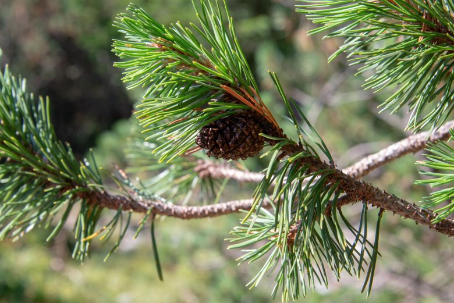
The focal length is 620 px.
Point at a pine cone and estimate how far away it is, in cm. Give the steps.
Position in the image: (231, 137)
Edges: (195, 141), (262, 136)
Size in the image = sqrt((262 - 195)^2 + (141 - 136)^2) = 67 px
Actual size ≈ 3.5 cm
Depth = focal length * actual size / size in the image = 620 * 3.5 / 67 = 32.4 cm
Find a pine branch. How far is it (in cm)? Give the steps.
Position in the image: (167, 206)
Edges: (83, 196), (268, 206)
Size in the image = sqrt((268 - 83)^2 + (206 - 196)^2) = 185 px
Actual size ≈ 12.1 cm
Depth = focal length * actual size / size in the image = 620 * 12.1 / 185 = 40.6 cm
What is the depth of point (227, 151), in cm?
31.8
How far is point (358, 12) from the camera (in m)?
0.321
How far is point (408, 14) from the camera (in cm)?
31.4
